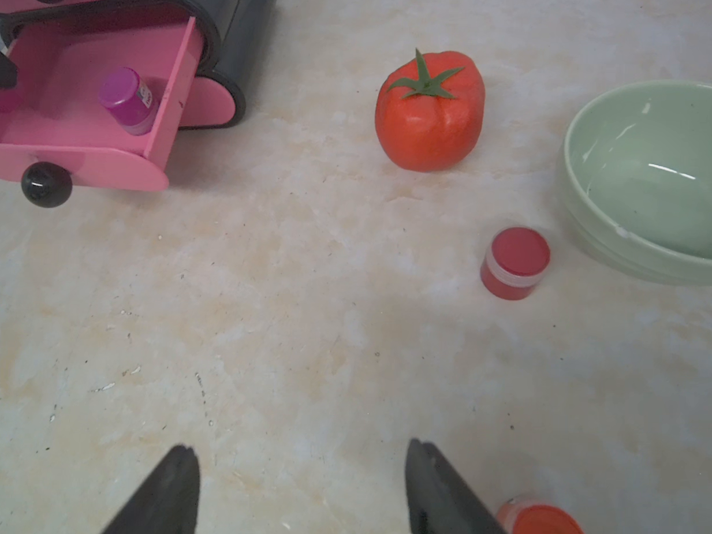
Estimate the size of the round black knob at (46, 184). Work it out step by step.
Real size ≈ 2.9 cm
Edges: (39, 206), (53, 164)
Size in pixels = √((53 - 39)² + (206 - 164)²) = 44 px
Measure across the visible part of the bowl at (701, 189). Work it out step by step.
Real size ≈ 10.9 cm
Edges: (701, 83), (701, 284)
Size in pixels = 284 - 83 = 201 px
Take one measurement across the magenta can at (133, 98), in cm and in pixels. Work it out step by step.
Real size ≈ 3.1 cm
Edges: (112, 116), (147, 87)
Size in pixels = √((147 - 112)² + (116 - 87)²) = 45 px
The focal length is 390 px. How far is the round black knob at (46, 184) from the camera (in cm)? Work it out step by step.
Distance from the camera = focal length × real size / size in pixels = 390 × 2.9 / 44 = 25.7 cm
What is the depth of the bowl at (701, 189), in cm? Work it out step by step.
Distance from the camera = focal length × real size / size in pixels = 390 × 10.9 / 201 = 21.1 cm
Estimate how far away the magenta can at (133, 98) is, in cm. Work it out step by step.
Distance from the camera = focal length × real size / size in pixels = 390 × 3.1 / 45 = 26.9 cm
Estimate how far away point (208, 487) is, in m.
0.228
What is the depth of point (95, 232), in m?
0.342
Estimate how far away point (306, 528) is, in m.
0.209
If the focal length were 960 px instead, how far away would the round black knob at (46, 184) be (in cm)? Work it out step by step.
Distance from the camera = focal length × real size / size in pixels = 960 × 2.9 / 44 = 63.3 cm
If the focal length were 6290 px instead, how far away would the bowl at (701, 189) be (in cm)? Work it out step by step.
Distance from the camera = focal length × real size / size in pixels = 6290 × 10.9 / 201 = 341.1 cm
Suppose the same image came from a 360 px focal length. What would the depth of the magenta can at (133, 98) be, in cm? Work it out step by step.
Distance from the camera = focal length × real size / size in pixels = 360 × 3.1 / 45 = 24.8 cm
